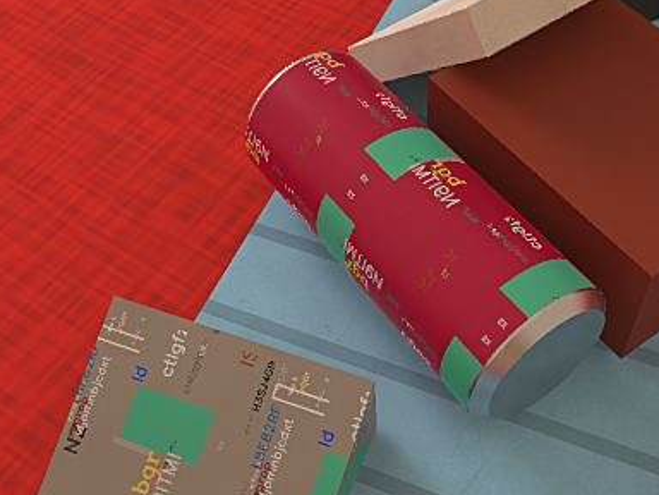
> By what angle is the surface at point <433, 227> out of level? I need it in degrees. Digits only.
17
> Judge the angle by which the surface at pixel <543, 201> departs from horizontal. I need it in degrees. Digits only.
90
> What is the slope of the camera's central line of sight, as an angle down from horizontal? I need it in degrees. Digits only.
53
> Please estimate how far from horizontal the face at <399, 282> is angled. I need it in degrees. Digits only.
61
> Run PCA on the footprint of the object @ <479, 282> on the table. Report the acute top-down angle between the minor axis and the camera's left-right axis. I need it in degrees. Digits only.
29
